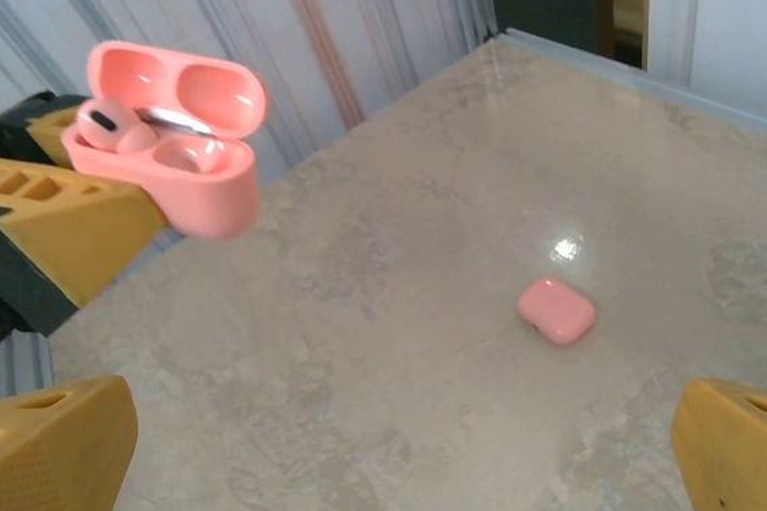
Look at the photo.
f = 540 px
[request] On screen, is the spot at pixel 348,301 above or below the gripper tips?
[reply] In the image, the spot at pixel 348,301 is above the gripper tips.
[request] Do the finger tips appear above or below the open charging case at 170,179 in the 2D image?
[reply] In the 2D image, the finger tips are below the open charging case at 170,179.
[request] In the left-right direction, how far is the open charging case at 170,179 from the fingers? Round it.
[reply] Close to 7cm left.
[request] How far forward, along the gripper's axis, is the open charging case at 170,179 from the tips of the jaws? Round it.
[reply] It's 7cm.
